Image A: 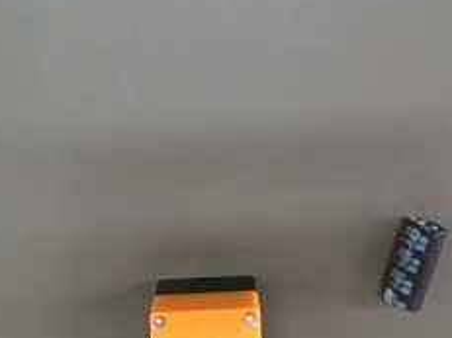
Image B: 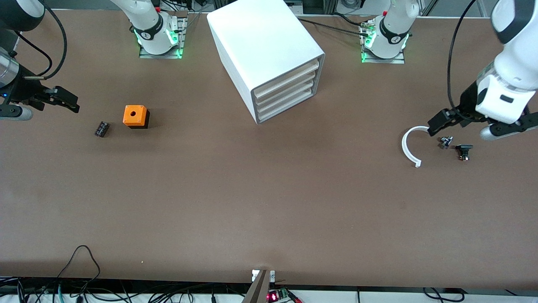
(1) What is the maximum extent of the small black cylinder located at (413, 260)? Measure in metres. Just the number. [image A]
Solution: 0.067
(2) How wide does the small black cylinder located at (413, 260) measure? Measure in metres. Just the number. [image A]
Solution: 0.034
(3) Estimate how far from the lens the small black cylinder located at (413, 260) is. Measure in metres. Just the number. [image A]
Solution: 0.533
